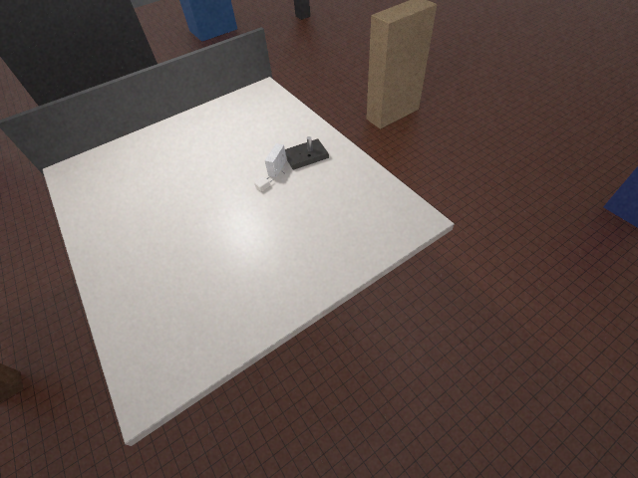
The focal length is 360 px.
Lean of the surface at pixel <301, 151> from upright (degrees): 89°
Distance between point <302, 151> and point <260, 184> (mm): 196 millimeters
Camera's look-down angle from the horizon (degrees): 53°
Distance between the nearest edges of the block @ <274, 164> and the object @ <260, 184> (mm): 12 millimeters
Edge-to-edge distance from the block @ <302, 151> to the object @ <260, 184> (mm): 78 millimeters
